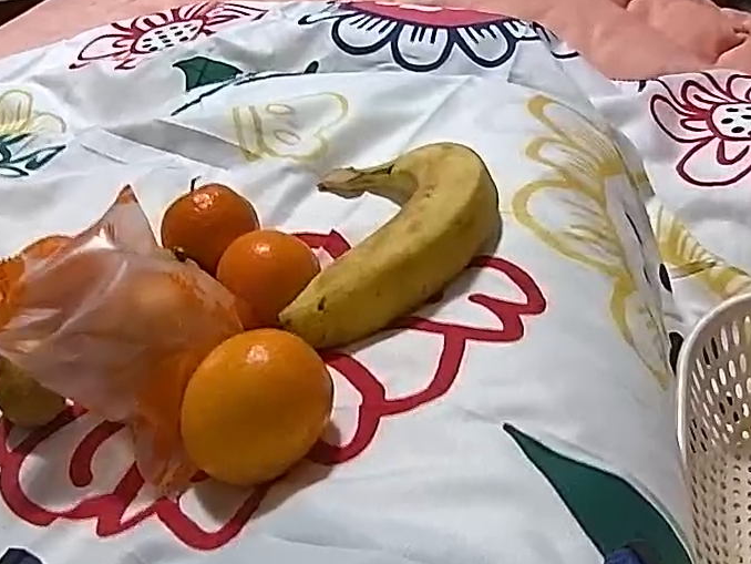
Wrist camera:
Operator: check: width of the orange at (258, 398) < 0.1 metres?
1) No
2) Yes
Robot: 2)
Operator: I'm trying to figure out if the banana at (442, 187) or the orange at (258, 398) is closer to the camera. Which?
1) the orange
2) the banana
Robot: 1)
